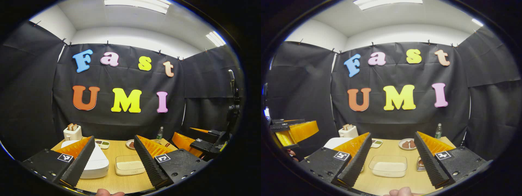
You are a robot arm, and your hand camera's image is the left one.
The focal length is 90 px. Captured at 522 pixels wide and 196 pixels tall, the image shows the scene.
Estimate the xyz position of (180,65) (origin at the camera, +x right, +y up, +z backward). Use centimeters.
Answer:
(79.3, 55.9, -108.2)

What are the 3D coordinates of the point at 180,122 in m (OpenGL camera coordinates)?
(0.653, -0.346, -0.940)

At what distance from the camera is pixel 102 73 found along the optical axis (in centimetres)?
89.0

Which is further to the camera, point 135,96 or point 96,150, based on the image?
point 135,96

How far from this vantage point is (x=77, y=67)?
2.642 feet

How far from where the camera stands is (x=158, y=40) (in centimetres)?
111.8

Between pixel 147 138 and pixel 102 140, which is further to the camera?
pixel 147 138

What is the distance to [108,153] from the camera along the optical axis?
0.523 m

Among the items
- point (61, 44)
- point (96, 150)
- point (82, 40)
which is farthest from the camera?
point (82, 40)

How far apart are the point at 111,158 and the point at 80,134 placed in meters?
0.414

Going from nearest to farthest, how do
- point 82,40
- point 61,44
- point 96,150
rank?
point 96,150 < point 61,44 < point 82,40

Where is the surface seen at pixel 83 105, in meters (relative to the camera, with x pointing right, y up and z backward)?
(-0.493, -0.093, -0.804)

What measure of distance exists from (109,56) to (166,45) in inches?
40.71

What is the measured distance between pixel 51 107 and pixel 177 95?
5.051 feet

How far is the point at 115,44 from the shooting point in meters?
0.927

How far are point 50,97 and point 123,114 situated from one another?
847mm

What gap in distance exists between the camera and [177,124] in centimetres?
94.1

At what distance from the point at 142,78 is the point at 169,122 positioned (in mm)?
696

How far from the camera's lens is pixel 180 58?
3.722 ft

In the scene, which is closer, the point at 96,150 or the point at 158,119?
the point at 96,150

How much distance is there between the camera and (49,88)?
2.004ft

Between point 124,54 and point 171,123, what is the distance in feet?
3.670

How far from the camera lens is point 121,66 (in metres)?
0.938
